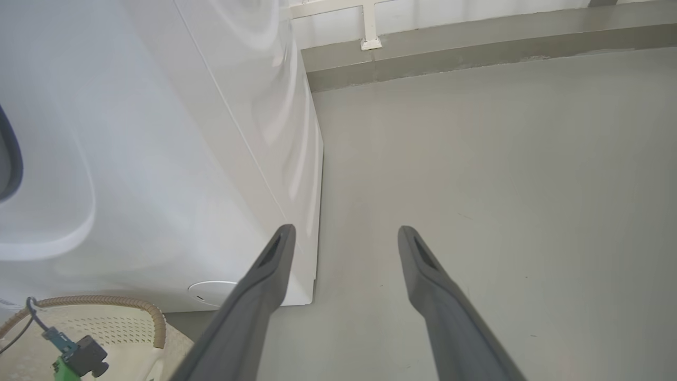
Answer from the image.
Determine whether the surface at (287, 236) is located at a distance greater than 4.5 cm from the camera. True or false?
True
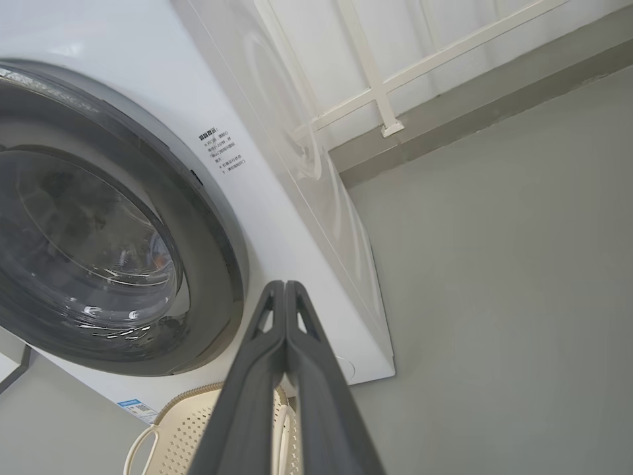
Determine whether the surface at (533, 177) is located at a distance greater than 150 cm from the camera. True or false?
False
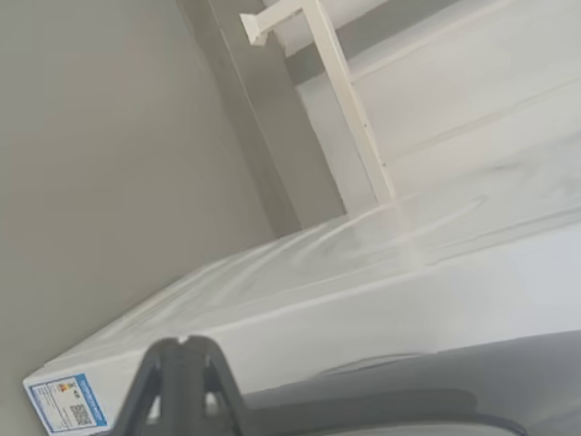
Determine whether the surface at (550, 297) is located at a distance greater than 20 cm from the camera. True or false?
True
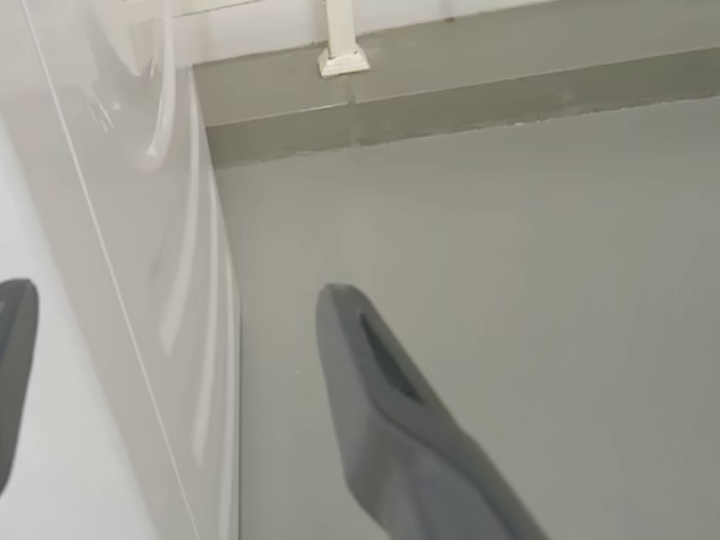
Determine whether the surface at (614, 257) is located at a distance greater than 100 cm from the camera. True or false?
False
